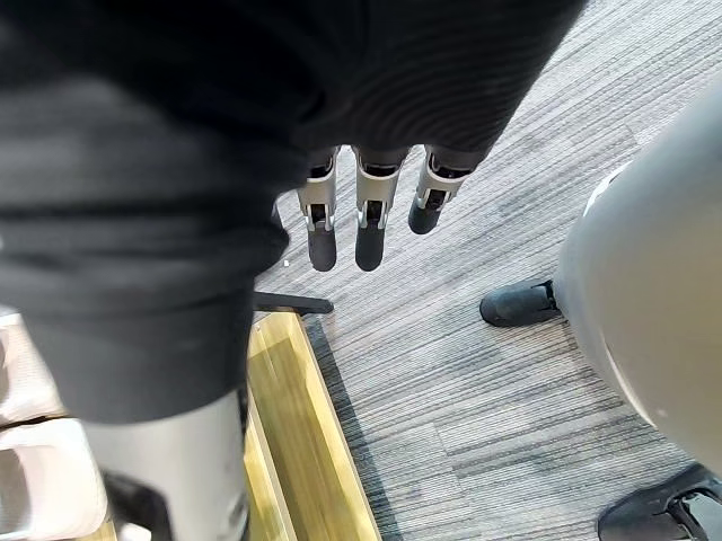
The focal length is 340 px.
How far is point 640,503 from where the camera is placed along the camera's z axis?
428mm

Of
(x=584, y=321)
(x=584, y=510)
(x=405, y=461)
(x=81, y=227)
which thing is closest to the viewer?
(x=81, y=227)

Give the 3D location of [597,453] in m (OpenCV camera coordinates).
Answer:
(0.338, 0.235, 0.463)

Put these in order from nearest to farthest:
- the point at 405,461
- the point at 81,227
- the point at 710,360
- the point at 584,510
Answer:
the point at 81,227 < the point at 710,360 < the point at 584,510 < the point at 405,461

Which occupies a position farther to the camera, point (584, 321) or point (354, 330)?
point (354, 330)

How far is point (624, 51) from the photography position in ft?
1.564

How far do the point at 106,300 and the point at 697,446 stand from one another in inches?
8.35

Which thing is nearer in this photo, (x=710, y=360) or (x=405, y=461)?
(x=710, y=360)

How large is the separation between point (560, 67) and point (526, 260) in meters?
0.301

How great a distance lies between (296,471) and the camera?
1.829ft

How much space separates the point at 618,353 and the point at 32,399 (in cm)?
41.1

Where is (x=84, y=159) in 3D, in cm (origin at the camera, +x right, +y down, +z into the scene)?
(-3.1, -1.4, 3.9)

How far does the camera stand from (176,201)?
0.148ft

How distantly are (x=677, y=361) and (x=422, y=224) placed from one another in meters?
0.119

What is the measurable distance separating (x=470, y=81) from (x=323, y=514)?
2.035 ft

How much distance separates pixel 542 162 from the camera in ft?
1.697

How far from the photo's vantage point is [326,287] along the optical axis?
68.8cm

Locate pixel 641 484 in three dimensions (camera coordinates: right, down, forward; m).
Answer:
(0.381, 0.265, 0.437)

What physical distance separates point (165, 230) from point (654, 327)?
0.587ft

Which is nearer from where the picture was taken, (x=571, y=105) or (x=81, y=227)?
(x=81, y=227)

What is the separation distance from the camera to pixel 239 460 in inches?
2.62

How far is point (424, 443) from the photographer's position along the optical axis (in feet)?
1.888

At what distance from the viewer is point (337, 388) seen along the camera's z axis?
662 millimetres
